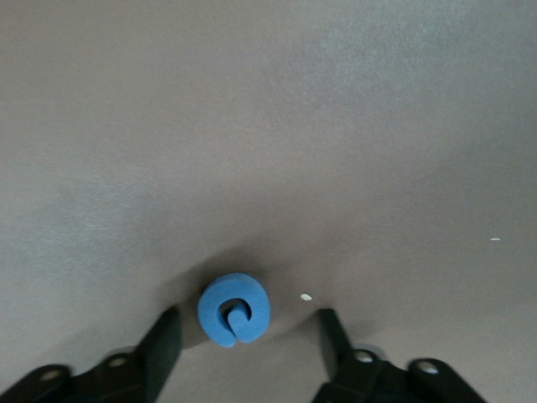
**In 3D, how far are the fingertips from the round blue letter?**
2.9 cm

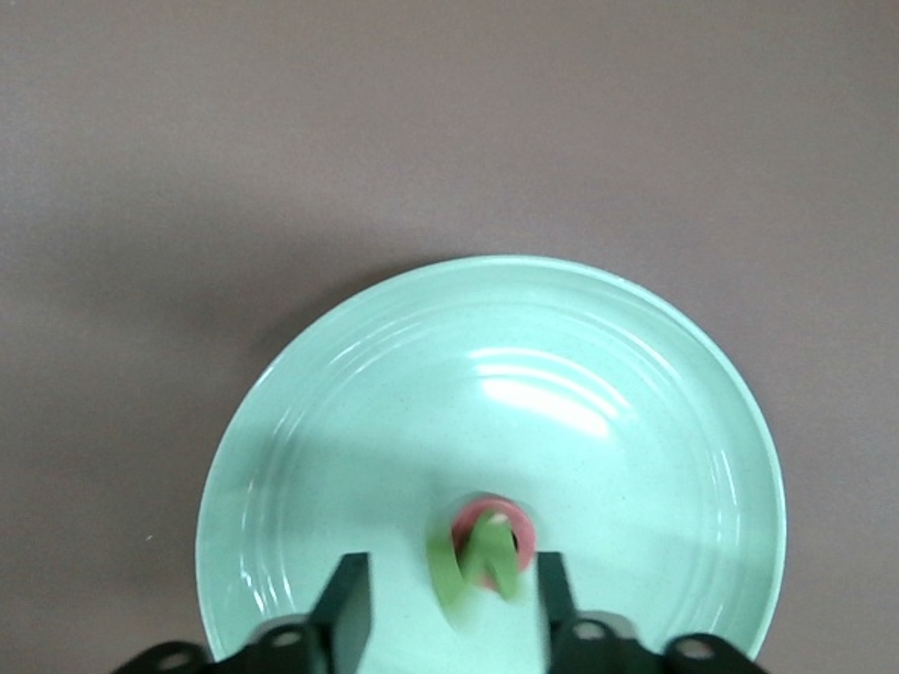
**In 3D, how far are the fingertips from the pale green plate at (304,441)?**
6.9 cm

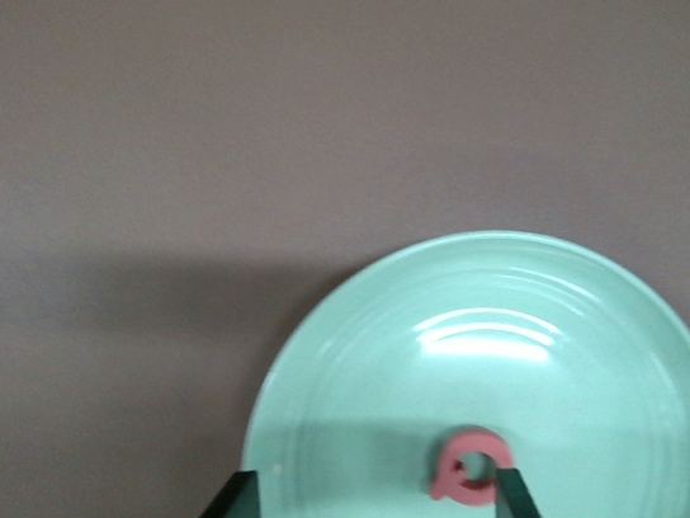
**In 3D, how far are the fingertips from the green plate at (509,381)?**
7.8 cm

